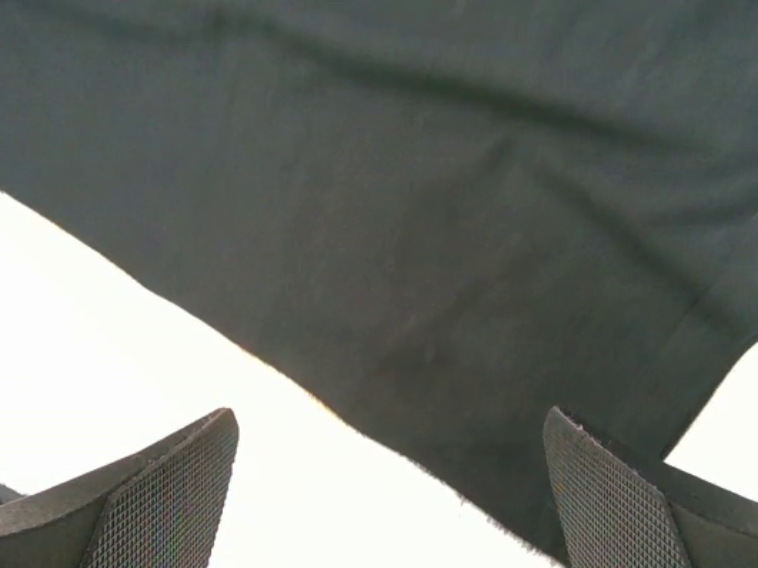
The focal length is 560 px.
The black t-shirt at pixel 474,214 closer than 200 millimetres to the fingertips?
Yes
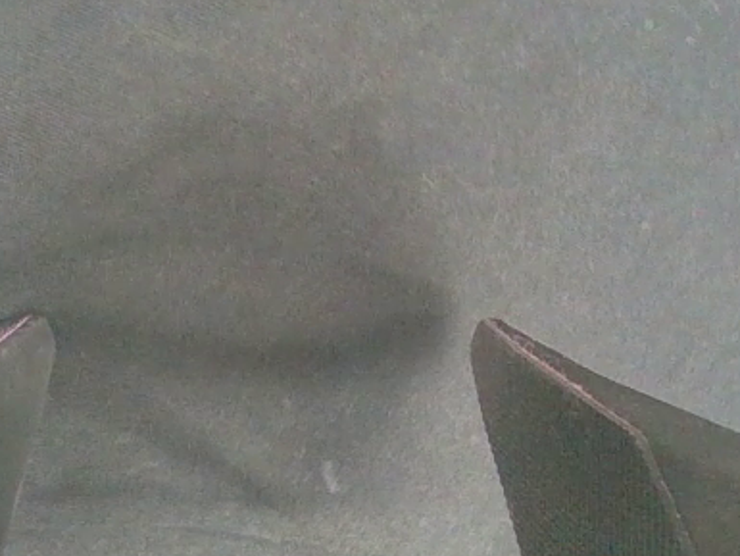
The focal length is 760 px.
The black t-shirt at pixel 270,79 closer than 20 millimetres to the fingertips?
No
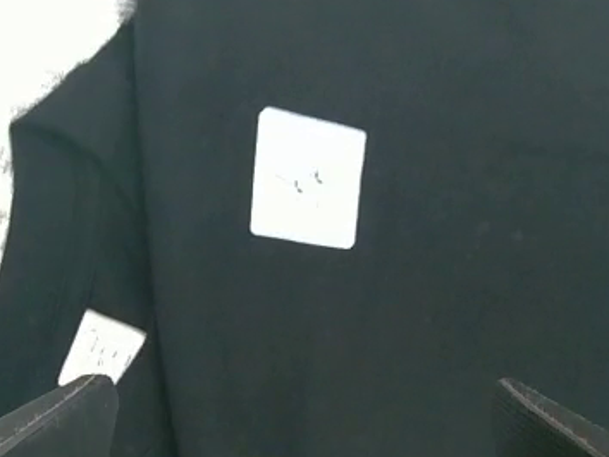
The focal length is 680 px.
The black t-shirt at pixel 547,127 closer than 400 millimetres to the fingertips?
Yes
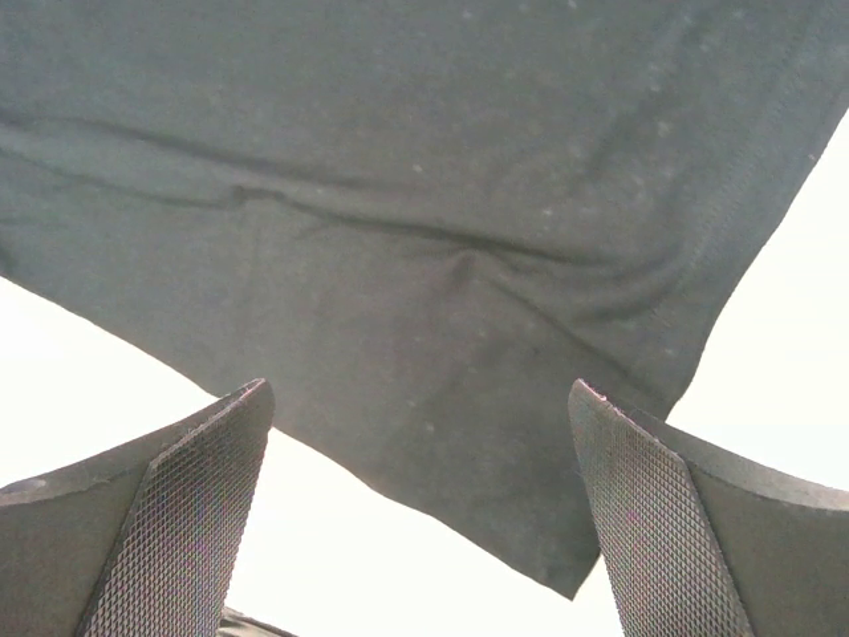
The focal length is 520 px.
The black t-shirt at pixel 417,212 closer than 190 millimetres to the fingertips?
Yes
